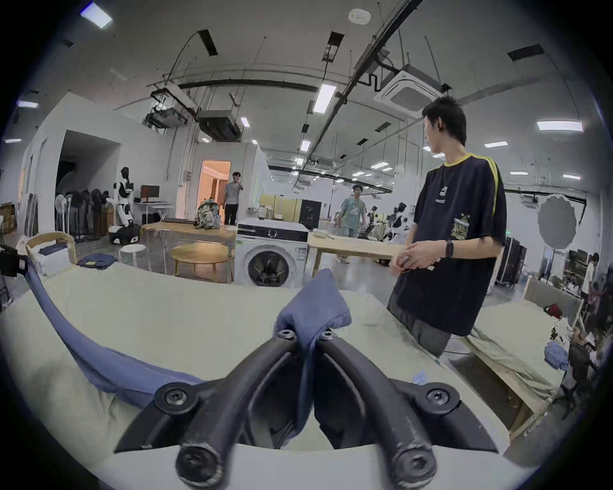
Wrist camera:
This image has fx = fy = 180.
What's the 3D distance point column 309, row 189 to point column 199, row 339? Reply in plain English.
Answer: distance from point column 309, row 189 to point column 199, row 339 is roughly 311.8 inches
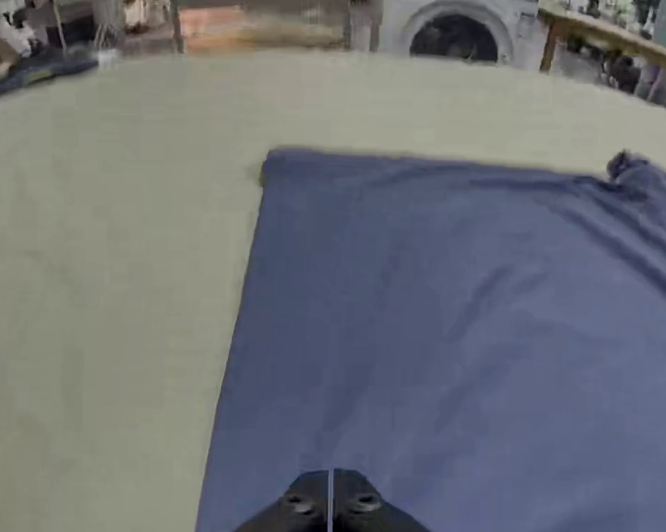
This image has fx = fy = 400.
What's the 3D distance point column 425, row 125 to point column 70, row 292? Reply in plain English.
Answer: distance from point column 425, row 125 to point column 70, row 292 is roughly 19.4 inches
